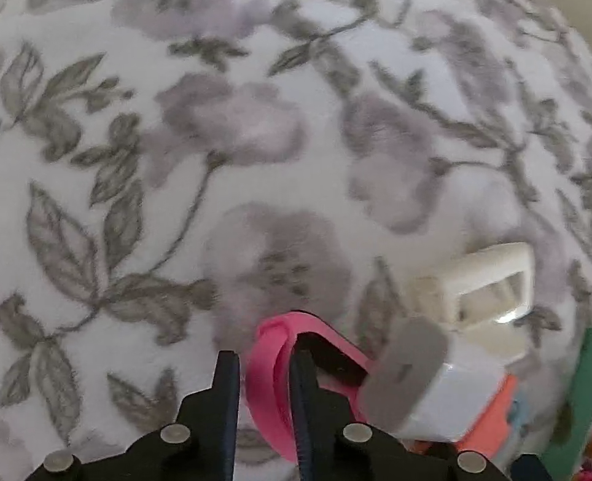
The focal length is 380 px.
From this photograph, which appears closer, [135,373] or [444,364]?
[444,364]

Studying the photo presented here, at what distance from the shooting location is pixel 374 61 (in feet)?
0.594

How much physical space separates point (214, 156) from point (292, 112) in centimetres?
4.2

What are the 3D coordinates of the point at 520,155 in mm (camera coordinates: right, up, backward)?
(135, 52, -194)

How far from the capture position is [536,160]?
0.197 meters

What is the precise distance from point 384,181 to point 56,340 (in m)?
0.159

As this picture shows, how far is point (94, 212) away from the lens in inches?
5.51

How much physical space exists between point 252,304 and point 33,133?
128 mm

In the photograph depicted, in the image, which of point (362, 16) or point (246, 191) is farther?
point (362, 16)

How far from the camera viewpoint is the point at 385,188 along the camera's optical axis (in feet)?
0.554

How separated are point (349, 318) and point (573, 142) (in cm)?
21.4

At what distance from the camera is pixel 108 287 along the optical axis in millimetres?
136

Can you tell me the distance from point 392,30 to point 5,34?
0.213 meters

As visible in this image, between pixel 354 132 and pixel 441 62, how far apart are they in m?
0.082

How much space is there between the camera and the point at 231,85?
16.3cm

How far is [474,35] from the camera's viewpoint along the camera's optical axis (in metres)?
0.205

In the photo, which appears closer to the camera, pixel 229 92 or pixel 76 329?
pixel 76 329

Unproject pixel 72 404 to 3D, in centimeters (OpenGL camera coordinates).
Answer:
(-9.0, -6.6, -12.3)

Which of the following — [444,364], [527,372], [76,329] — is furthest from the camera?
[527,372]

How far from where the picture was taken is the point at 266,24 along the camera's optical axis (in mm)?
171

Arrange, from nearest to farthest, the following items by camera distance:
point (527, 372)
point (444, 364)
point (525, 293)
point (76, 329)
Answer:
point (444, 364) → point (76, 329) → point (525, 293) → point (527, 372)

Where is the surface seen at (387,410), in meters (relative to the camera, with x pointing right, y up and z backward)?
(0.031, -0.055, -0.113)

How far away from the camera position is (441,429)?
11.2 centimetres
